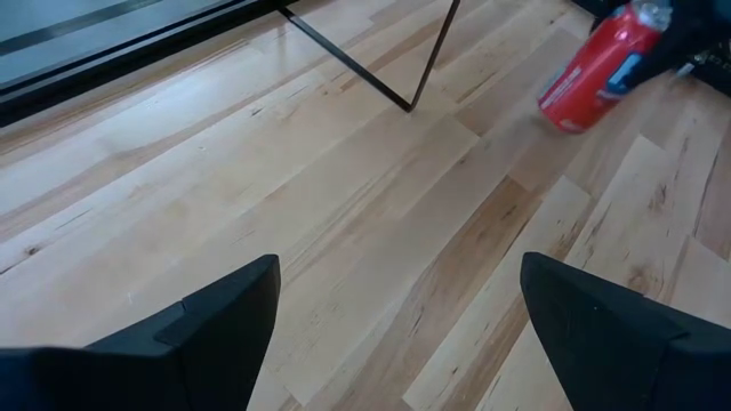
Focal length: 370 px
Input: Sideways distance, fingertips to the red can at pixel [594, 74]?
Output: 196 mm to the right
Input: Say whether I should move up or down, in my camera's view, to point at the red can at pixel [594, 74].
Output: up
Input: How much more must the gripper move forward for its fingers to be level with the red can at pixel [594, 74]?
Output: 261 mm
